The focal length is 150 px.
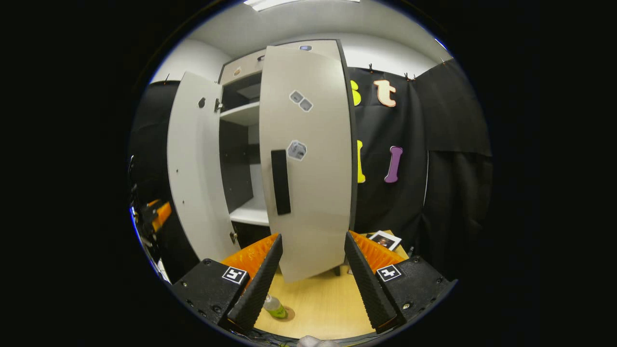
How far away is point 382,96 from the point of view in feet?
2.50

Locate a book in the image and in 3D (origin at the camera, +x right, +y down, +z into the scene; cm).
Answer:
(383, 239), at (35.9, 29.8, 58.5)

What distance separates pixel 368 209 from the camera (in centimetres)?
102.8

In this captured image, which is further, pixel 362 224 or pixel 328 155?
pixel 362 224

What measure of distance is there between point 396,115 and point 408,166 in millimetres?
448

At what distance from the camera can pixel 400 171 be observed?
923mm

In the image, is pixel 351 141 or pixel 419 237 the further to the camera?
pixel 419 237

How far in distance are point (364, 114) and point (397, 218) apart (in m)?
0.96

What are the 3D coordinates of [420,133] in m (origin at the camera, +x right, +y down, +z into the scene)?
(0.896, -0.472, 0.807)

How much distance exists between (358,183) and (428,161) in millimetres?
683

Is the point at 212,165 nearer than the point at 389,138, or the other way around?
the point at 212,165

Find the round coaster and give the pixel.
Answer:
(290,313)

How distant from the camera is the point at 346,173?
1.295ft

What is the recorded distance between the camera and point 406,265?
6.5 cm

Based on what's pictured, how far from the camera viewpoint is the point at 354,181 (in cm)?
41.9

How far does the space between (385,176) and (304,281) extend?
0.91 meters

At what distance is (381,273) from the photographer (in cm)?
6.5

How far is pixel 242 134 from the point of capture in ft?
2.03

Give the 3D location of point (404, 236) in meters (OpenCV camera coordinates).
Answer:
(0.895, 0.546, 1.053)
